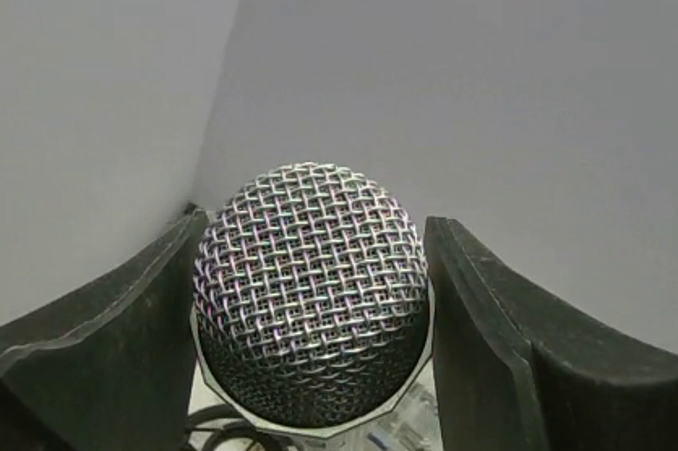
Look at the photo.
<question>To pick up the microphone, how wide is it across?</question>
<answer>approximately 4.5 cm</answer>
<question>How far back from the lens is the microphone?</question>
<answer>approximately 10.6 cm</answer>
